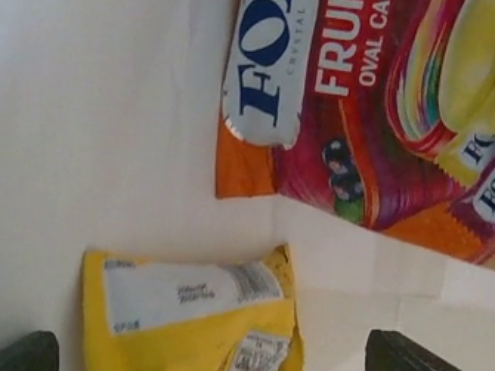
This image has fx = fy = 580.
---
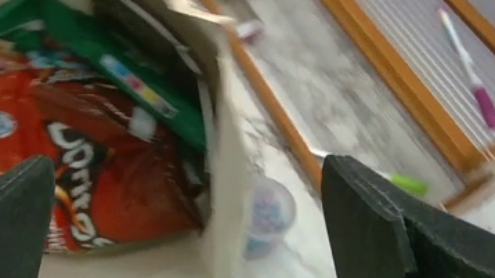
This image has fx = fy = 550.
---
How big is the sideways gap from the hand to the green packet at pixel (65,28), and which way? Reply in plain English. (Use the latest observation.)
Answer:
8.6 cm left, roughly.
